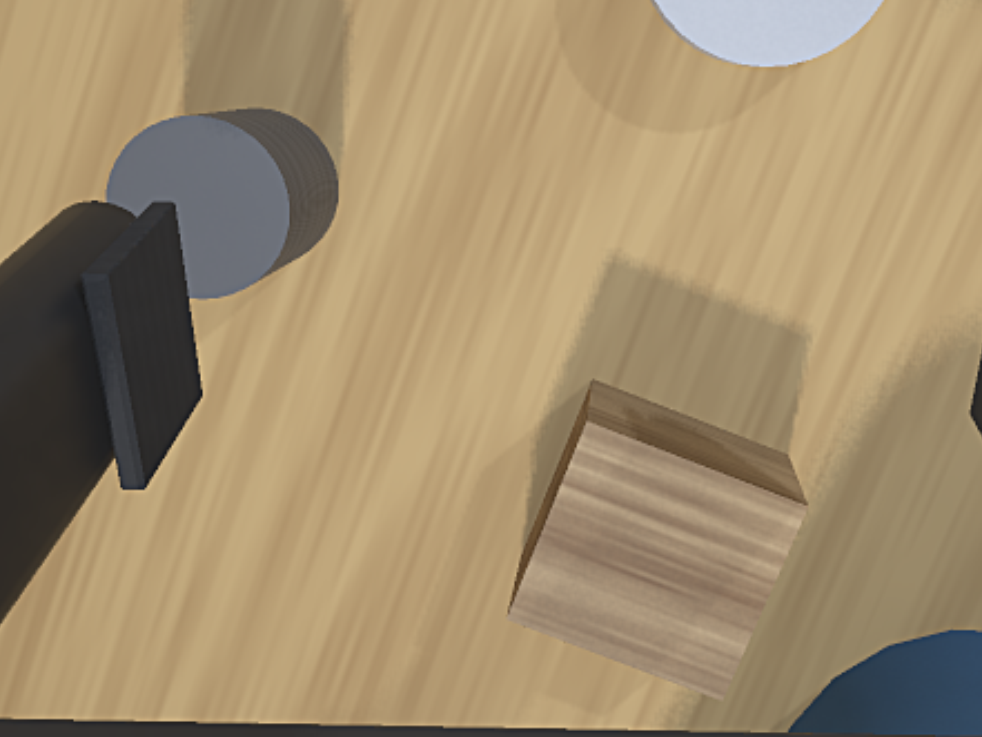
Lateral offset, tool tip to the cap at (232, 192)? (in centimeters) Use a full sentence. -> The off-center distance of the cap at (232, 192) from the gripper centerline is 4.7 centimeters to the left.
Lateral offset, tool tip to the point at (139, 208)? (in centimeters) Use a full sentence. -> The off-center distance of the point at (139, 208) from the gripper centerline is 5.9 centimeters to the left.
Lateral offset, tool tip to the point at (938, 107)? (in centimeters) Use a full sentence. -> The off-center distance of the point at (938, 107) from the gripper centerline is 5.1 centimeters to the right.
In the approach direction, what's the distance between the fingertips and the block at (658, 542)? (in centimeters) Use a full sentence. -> The fingertips would come level with the block at (658, 542) after a forward move of 1.9 centimeters.
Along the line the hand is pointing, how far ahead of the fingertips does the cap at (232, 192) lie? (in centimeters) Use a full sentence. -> To be level with the cap at (232, 192), the gripper must still advance 3.0 centimeters.
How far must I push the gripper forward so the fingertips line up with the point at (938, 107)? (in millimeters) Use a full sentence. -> Projected onto the approach axis, the distance from the fingertips to the point at (938, 107) comes to 53 millimeters.
